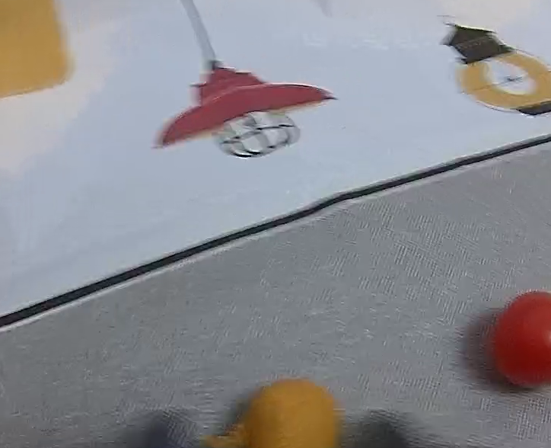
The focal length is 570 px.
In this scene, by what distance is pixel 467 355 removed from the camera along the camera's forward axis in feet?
0.576

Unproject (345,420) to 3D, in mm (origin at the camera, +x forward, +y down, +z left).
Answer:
(163, 59, -21)

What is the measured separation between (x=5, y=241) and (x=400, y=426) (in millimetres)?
165

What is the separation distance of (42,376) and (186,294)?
5.8cm

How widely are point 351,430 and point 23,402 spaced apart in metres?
0.108

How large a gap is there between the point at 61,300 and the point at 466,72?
0.218 metres

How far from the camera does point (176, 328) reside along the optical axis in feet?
0.609

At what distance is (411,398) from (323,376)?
29mm

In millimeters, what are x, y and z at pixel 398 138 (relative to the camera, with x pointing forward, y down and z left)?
(242, -38, -53)

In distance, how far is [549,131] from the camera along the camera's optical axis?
245 millimetres

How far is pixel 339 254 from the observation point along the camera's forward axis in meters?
0.203

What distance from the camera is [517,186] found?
0.223 m

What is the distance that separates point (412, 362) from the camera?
0.573 ft

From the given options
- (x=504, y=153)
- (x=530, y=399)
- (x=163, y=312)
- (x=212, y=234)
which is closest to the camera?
(x=530, y=399)

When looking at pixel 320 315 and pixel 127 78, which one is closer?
pixel 320 315

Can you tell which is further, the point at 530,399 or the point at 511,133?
the point at 511,133

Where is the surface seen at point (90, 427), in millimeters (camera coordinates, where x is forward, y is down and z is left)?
(163, 63, 59)

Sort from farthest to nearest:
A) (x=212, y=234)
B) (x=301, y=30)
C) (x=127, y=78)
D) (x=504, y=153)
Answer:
(x=301, y=30), (x=127, y=78), (x=504, y=153), (x=212, y=234)

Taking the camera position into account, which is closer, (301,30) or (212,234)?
(212,234)

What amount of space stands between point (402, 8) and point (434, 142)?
108mm

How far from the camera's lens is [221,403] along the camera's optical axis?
0.168m

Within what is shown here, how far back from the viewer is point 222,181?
0.746 feet

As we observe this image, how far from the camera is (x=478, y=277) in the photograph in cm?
19.4
